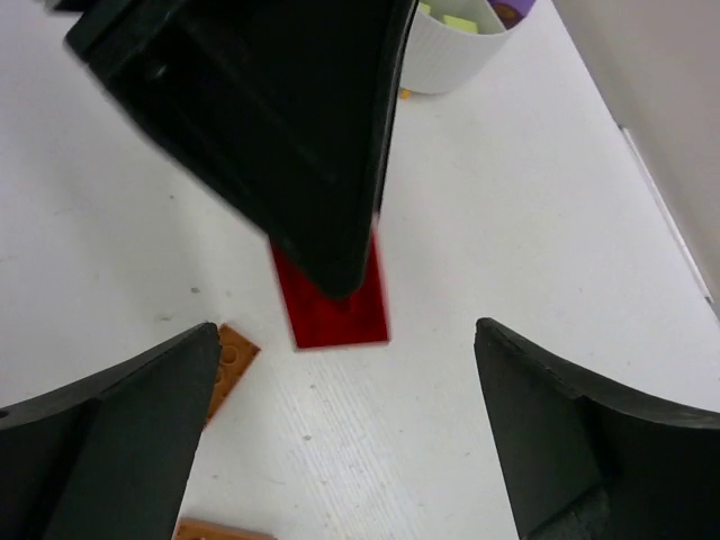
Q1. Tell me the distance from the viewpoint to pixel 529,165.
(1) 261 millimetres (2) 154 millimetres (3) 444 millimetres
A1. 3

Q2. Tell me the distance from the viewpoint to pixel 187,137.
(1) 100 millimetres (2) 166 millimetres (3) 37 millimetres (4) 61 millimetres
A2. 1

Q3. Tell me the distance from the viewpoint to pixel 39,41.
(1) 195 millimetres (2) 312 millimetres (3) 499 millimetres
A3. 2

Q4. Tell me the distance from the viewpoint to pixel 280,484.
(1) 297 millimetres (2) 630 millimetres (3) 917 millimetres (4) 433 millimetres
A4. 1

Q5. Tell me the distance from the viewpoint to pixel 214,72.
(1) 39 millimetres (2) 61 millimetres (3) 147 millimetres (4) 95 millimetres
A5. 4

